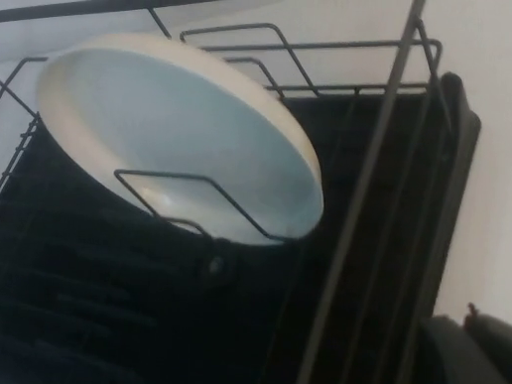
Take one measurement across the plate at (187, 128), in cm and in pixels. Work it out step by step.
Real size: about 17.6 cm
Opposite edges: (38, 76), (321, 189)
Size in pixels = sqrt((321 - 38)^2 + (189 - 76)^2) = 305 px
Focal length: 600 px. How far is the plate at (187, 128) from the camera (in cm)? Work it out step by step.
Depth = focal length * real size / size in pixels = 600 * 17.6 / 305 = 34.6 cm
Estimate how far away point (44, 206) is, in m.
0.566
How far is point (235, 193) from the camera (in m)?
0.403
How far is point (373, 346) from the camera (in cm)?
35.2
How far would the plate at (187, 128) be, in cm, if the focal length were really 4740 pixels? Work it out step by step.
Depth = focal length * real size / size in pixels = 4740 * 17.6 / 305 = 273.5 cm
